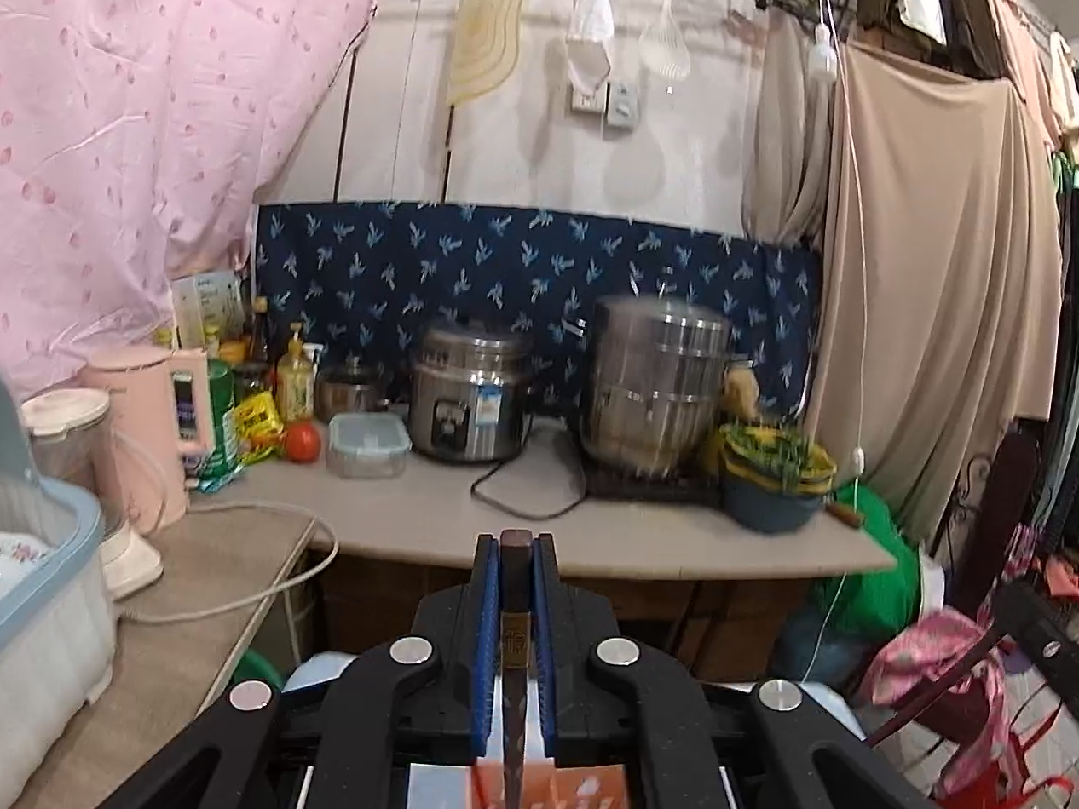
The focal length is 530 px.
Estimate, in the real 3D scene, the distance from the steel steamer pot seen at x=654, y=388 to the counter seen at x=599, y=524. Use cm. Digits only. 26.0
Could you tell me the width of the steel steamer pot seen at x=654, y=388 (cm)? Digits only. 25.9
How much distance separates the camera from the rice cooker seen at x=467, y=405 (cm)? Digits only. 99.4
